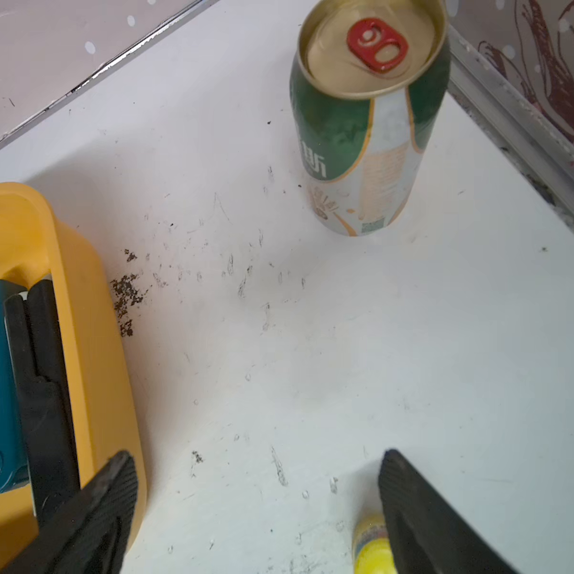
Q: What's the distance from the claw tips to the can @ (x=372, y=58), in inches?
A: 5.4
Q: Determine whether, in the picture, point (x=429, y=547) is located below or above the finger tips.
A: below
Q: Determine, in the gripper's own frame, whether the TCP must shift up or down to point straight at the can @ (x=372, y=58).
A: up
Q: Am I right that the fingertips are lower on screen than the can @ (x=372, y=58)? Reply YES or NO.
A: YES
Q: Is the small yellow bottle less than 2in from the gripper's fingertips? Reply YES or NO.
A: NO
